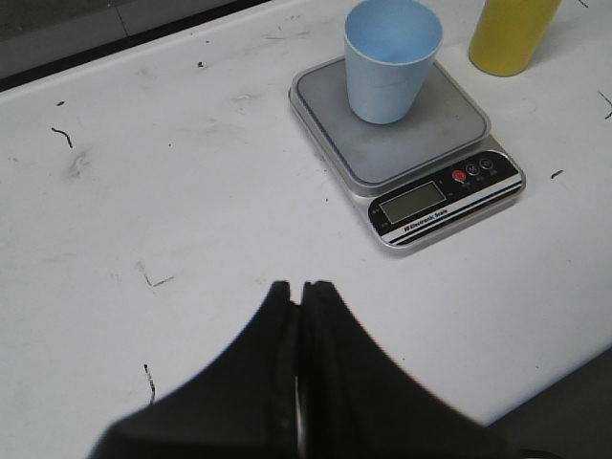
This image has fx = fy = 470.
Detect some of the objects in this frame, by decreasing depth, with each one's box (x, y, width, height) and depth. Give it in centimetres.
- yellow cup: [469, 0, 92, 76], 45.6 cm
- silver electronic scale: [290, 58, 236, 195], 40.9 cm
- light blue cup: [344, 0, 99, 124], 39.2 cm

